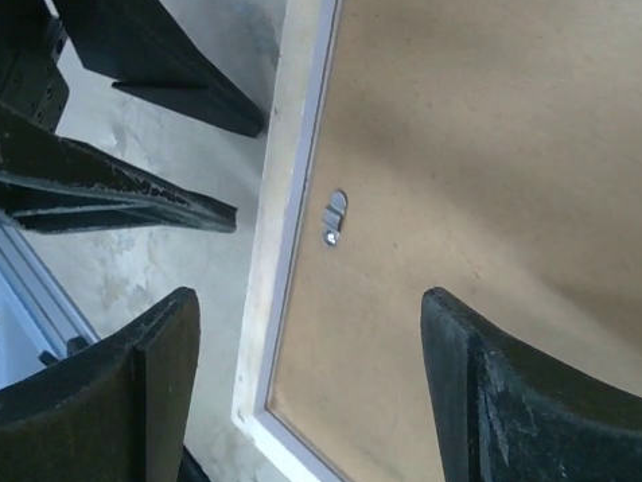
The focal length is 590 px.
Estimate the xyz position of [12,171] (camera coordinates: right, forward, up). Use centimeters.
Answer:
(-8.7, 16.2, 1.9)

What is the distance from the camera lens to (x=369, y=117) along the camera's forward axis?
19.2 cm

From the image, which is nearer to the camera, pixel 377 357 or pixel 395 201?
pixel 395 201

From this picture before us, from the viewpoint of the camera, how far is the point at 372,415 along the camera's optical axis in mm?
222

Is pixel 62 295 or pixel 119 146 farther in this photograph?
pixel 62 295

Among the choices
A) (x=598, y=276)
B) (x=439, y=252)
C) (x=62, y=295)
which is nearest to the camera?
(x=598, y=276)

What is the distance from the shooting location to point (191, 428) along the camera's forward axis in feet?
1.161

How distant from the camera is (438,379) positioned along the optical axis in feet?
0.421

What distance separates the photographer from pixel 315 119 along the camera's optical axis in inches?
8.24

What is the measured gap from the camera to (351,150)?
0.201 metres

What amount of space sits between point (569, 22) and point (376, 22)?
0.060 metres

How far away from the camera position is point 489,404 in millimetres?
91

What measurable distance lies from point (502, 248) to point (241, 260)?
0.141 metres

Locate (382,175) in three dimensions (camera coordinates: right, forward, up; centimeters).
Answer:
(2.0, 19.4, 2.2)

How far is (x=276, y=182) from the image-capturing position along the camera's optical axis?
0.221 metres

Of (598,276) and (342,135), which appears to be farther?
(342,135)

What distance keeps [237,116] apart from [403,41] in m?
0.079

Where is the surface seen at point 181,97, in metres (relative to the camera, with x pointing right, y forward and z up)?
(-0.054, 0.224, 0.055)

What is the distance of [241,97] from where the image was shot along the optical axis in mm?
226

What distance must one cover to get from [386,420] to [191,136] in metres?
0.161

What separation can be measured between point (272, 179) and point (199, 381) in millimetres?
161

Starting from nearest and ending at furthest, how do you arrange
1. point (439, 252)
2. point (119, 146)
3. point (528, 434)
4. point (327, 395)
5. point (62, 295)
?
point (528, 434)
point (439, 252)
point (327, 395)
point (119, 146)
point (62, 295)

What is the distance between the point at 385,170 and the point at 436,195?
2.1 centimetres
